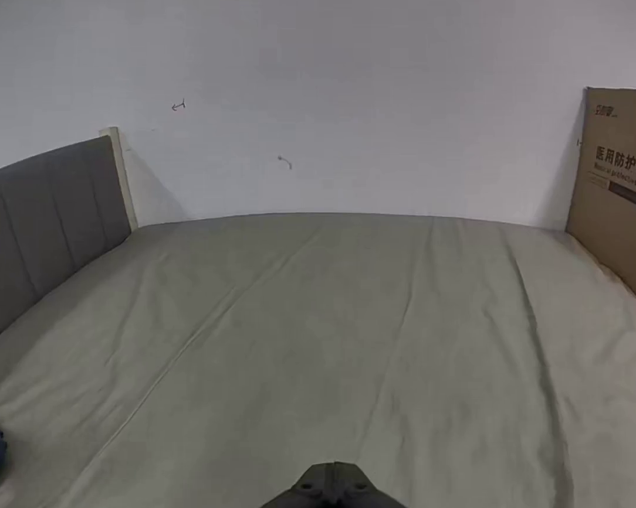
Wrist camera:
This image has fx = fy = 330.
<question>Depth reading at the surface at (452, 333) in inches?</question>
<answer>Roughly 17.4 inches.</answer>
<question>The surface at (310, 130) vs the surface at (427, 500): how much deeper into the scene is the first in inches?</question>
<answer>Roughly 29.1 inches.</answer>
<question>Give me the depth of the surface at (355, 156). Give it in inches.</question>
<answer>Roughly 38.3 inches.</answer>
<question>Camera distance of the surface at (113, 311) in inches?</question>
<answer>Roughly 22.1 inches.</answer>
